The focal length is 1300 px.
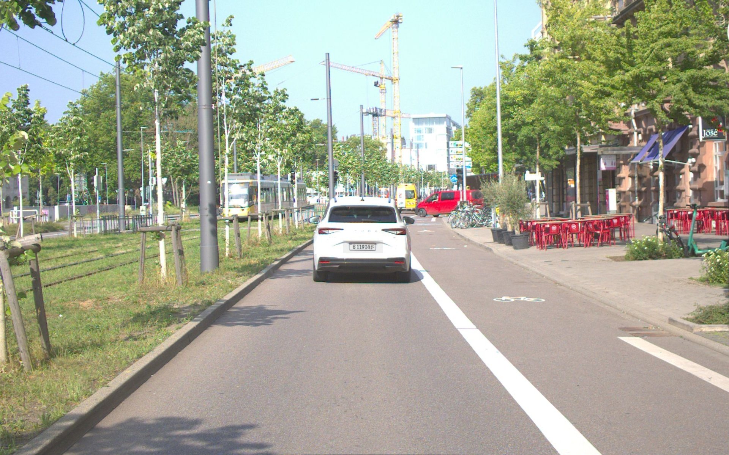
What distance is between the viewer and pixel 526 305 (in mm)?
18898

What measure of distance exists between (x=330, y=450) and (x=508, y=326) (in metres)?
8.24

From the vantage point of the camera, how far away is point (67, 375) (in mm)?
10708

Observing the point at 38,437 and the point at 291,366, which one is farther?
the point at 291,366

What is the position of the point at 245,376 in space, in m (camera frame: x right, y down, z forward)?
(-1.00, 1.31, 11.16)

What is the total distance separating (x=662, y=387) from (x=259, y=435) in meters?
3.89

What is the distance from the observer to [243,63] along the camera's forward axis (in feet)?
102

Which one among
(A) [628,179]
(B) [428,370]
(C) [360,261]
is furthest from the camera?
(A) [628,179]

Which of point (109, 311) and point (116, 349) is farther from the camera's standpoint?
point (109, 311)

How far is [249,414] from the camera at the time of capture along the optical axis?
9.19 meters

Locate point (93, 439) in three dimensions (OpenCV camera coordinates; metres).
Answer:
(-1.68, 1.35, 8.14)

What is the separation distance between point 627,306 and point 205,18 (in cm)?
863

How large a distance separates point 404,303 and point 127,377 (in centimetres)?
936

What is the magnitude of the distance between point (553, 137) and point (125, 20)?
102 feet

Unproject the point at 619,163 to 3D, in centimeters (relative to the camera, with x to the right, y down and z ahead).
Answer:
(1145, -264, 5790)

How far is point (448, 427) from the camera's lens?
28.9 feet

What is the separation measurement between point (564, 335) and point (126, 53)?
31.3 ft

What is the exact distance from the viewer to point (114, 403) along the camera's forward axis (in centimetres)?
914

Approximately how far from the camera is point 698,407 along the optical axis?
9.74 m

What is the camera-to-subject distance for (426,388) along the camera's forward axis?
10.6m

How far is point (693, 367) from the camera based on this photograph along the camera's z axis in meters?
12.1

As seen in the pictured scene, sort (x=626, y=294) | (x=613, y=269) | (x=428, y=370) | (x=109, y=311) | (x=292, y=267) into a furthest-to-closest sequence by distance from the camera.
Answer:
(x=292, y=267)
(x=613, y=269)
(x=626, y=294)
(x=109, y=311)
(x=428, y=370)

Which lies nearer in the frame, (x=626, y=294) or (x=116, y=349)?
(x=116, y=349)
